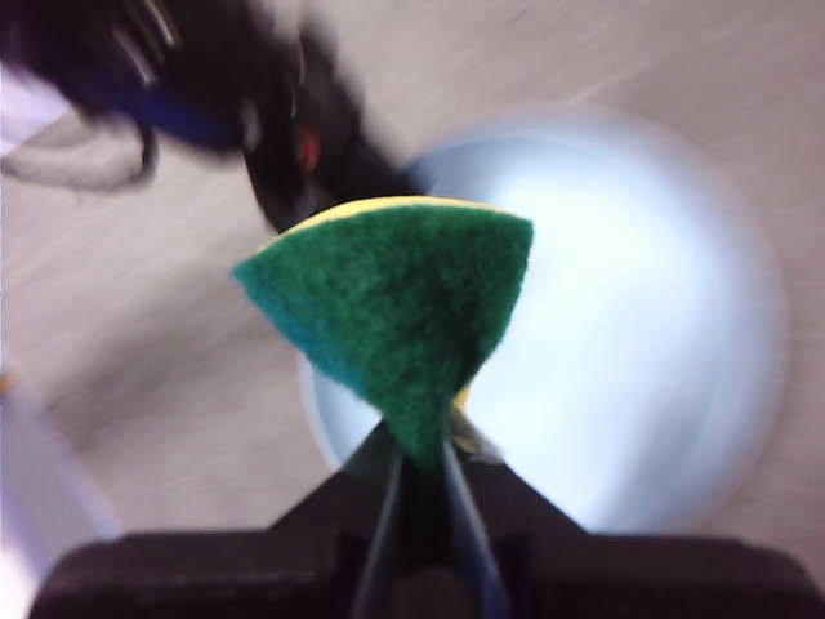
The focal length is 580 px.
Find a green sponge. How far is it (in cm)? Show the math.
Pixel: (393, 290)
Edge pixels: (329, 374), (489, 208)
Size in the image = √((489 − 329)² + (374 − 208)²) = 231 px
Physical size ≈ 4.2 cm
Depth = focal length × physical size ÷ size in the image = 580 × 4.2 ÷ 231 = 10.5 cm
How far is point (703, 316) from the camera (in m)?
0.324
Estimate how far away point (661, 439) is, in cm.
29.6
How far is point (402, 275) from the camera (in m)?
0.097
